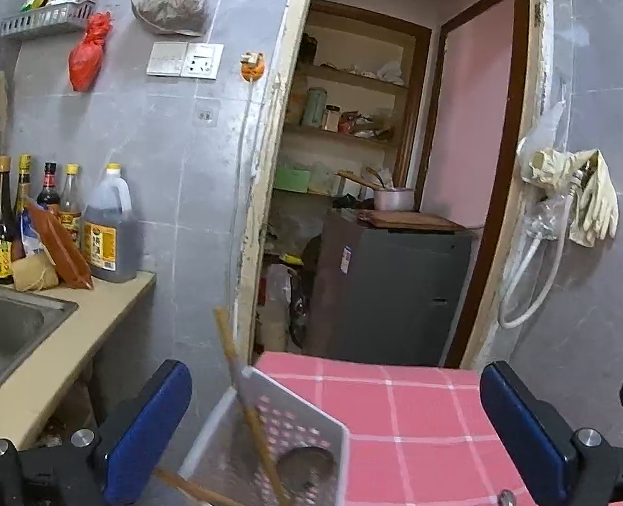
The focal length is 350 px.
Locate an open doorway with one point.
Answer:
(387,209)

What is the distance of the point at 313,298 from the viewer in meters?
1.725

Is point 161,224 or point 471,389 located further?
point 161,224

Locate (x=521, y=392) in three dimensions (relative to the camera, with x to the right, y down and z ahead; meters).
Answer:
(0.058, 0.039, 0.080)

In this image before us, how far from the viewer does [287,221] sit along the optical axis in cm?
210.9

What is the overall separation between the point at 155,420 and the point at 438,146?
193.5 cm

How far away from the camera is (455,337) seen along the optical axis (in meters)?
1.098

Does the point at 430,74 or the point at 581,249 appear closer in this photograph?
the point at 581,249

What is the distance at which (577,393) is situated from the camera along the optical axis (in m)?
0.655

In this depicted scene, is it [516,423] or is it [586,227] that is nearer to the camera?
[516,423]

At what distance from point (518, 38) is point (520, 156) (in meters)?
0.439

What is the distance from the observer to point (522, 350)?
2.994ft

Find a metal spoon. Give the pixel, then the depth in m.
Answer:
(304, 463), 0.203 m

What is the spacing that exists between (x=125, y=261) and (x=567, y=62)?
133.6 centimetres

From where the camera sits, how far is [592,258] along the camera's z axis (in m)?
0.691

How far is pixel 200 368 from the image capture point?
2.844 feet

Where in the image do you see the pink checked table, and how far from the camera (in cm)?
[426,412], 43.1 cm

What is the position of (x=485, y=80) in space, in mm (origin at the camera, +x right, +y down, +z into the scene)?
(772, -793, 1298)

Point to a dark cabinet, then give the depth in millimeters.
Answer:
[392, 288], 1283 millimeters

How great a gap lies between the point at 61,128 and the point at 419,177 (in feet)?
5.878

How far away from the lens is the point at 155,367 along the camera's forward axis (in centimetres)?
84.4
